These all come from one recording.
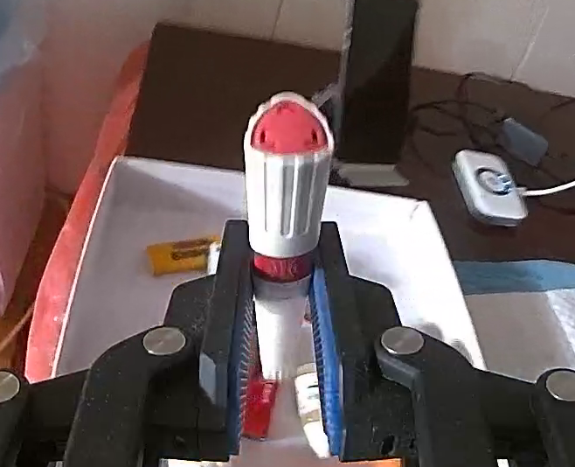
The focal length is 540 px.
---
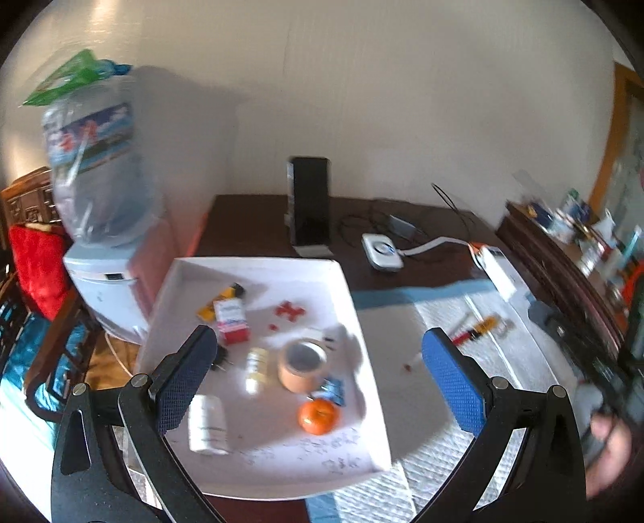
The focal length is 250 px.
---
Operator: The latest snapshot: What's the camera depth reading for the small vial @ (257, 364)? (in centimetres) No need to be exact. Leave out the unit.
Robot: 25
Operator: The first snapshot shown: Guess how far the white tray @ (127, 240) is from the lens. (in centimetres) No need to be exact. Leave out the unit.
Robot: 38
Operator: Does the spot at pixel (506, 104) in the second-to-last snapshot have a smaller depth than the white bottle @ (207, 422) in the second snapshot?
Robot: no
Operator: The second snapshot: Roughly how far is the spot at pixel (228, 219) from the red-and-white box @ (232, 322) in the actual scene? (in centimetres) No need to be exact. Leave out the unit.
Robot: 30
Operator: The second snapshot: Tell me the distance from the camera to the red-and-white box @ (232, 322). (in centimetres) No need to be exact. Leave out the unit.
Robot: 27
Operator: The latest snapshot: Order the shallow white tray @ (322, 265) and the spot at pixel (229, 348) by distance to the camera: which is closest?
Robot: spot at pixel (229, 348)
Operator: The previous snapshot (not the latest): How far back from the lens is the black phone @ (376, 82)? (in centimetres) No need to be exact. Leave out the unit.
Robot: 47
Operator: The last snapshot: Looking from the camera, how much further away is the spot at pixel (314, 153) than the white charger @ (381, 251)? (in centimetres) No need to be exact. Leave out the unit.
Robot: 15
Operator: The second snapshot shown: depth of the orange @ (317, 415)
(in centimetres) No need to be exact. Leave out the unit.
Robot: 21
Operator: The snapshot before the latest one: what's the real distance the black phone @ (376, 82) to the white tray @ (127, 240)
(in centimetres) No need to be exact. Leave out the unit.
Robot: 26
